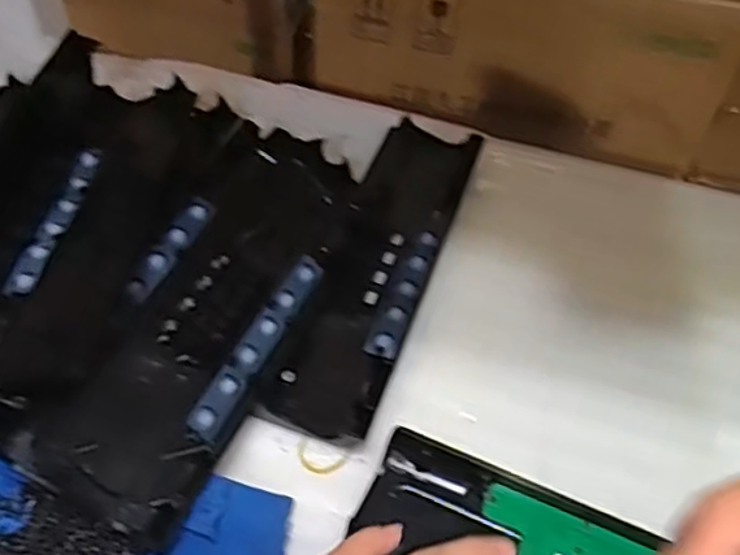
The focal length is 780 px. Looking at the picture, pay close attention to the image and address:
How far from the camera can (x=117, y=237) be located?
0.401m

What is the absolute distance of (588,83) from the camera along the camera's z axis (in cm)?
105.1

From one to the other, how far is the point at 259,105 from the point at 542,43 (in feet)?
1.864

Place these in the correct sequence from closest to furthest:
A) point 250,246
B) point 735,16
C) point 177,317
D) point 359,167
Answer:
point 177,317 < point 250,246 < point 359,167 < point 735,16

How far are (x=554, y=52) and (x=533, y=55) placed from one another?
0.085 ft

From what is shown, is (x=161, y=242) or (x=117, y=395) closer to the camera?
(x=117, y=395)

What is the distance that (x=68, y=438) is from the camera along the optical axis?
35.5 cm

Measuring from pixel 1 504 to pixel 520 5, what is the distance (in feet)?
2.774

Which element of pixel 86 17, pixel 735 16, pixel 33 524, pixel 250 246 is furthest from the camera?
pixel 86 17

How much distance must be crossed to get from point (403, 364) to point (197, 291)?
0.405 ft

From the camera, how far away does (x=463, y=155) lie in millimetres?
535

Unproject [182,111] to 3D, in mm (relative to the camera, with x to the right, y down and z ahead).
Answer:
(-120, -105, 498)

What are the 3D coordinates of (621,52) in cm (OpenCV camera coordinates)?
(31.4, -28.1, 101.3)

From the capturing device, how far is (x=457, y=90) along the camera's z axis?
1098 millimetres

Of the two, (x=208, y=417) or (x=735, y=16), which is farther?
(x=735, y=16)

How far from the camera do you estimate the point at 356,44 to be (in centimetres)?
107.0

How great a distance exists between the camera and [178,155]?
46.0 centimetres

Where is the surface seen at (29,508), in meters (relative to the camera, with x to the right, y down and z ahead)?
(-0.163, 0.111, 0.361)

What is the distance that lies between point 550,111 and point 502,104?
0.218 ft

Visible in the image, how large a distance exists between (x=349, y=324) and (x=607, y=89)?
29.23 inches

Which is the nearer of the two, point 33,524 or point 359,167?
point 33,524

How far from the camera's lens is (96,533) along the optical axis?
13.84 inches

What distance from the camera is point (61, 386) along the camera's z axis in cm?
33.5
